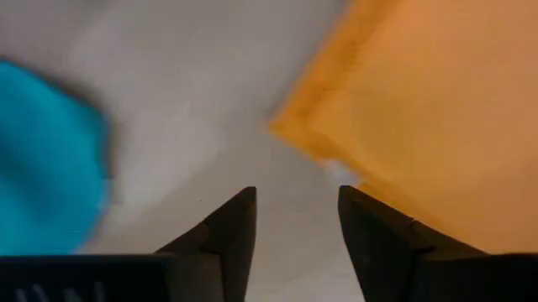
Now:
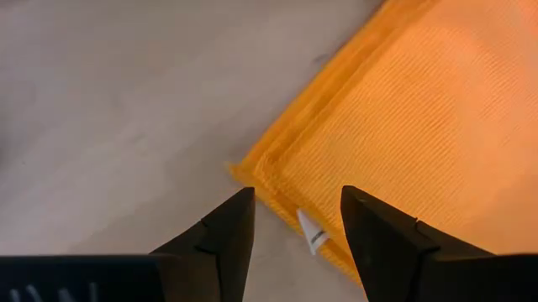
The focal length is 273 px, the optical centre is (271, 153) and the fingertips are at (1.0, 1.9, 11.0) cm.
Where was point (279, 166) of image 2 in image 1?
[310, 120]
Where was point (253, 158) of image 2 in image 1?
[286, 119]
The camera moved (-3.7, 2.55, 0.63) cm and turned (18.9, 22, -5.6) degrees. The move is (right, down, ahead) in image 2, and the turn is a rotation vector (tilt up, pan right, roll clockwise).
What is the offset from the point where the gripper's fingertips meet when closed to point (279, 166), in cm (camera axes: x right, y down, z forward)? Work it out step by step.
Match in image 1: (310, 120)
Lens distortion: small
Corrected for the turn = (310, 120) rotated by (-18.9, -22, 5.6) degrees = (201, 211)
Shift in x = 201 − 279 = -78 px
Pixels from centre = 201 − 271 = -70 px
Depth = (focal length × move right − pixels from centre × move ahead) ÷ shift = (273 × (-3.7) − (-70) × 0.63) ÷ (-78) = (-1010.1 − (-44.1)) ÷ (-78) = -966 ÷ (-78) = 12.4 cm
Right of the camera = (x − centre x) × depth ÷ focal length = (279 − 271) × 12.4 ÷ 273 = 0.4 cm
Down from the camera = (y − centre y) × depth ÷ focal length = (166 − 153) × 12.4 ÷ 273 = 0.6 cm
From the fingertips = (right, down, depth) − fingertips = (0.4, 0.6, 12.4) − (1.0, 1.9, 11.0) = (-0.6, -1.3, 1.4) cm
Would the fingertips close on that exact spot? no
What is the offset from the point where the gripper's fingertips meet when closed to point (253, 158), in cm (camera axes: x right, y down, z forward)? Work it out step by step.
Match in image 1: (286, 119)
Lens distortion: small
Corrected for the turn = (286, 119) rotated by (-18.9, -22, 5.6) degrees = (175, 208)
Shift in x = 175 − 253 = -78 px
Pixels from centre = 175 − 271 = -96 px
Depth = (focal length × move right − pixels from centre × move ahead) ÷ shift = (273 × (-3.7) − (-96) × 0.63) ÷ (-78) = (-1010.1 − (-60.48)) ÷ (-78) = -949.62 ÷ (-78) = 12.2 cm
Right of the camera = (x − centre x) × depth ÷ focal length = (253 − 271) × 12.2 ÷ 273 = -0.8 cm
Down from the camera = (y − centre y) × depth ÷ focal length = (158 − 153) × 12.2 ÷ 273 = 0.2 cm
From the fingertips = (right, down, depth) − fingertips = (-0.8, 0.2, 12.2) − (1.0, 1.9, 11.0) = (-1.8, -1.7, 1.2) cm
Would the fingertips close on that exact spot? no
